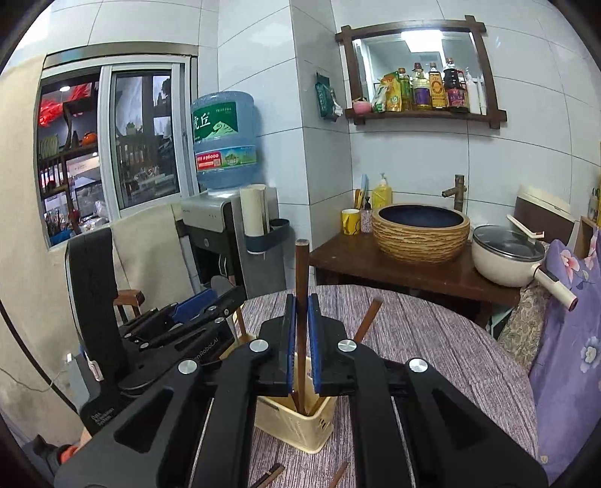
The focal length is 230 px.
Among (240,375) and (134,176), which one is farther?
(134,176)

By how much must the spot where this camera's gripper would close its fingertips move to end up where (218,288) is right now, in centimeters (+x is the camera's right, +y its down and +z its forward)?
(-8.4, 1.0, 8.9)

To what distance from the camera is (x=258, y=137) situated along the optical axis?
0.896 m

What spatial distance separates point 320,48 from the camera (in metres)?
0.760

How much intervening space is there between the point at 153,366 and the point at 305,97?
89.6 centimetres

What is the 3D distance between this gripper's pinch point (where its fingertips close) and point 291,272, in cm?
92.4

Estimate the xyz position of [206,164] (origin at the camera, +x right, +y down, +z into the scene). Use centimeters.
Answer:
(-34.6, -28.5, 76.6)

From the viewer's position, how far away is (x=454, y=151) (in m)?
0.789

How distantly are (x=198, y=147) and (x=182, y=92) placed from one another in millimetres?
389

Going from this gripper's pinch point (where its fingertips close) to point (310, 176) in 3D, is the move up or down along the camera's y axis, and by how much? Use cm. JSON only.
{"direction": "up", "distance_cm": 28.5}

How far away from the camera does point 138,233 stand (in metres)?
0.777

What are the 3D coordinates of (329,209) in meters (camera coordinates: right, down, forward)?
(0.121, -0.142, 0.985)

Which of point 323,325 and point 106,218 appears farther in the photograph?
point 106,218

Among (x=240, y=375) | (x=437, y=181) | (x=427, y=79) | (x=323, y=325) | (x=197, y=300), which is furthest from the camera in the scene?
(x=437, y=181)

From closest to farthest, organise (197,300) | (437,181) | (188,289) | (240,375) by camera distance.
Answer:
(240,375), (197,300), (437,181), (188,289)

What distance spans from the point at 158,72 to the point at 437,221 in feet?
4.646

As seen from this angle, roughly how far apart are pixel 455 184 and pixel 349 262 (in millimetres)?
558

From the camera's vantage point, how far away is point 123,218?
0.723 m

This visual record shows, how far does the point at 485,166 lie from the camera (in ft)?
2.373

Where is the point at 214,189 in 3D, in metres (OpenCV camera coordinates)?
(-0.337, -0.206, 0.843)

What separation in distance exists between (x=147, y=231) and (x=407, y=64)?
4.499 ft

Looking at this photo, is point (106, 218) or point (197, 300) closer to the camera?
point (197, 300)

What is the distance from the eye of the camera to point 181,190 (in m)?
0.940

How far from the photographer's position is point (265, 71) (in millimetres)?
753

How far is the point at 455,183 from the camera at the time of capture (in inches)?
30.43

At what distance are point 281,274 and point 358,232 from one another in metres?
0.405

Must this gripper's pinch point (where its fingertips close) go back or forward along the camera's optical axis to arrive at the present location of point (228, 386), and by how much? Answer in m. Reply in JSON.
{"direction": "back", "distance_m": 0.074}
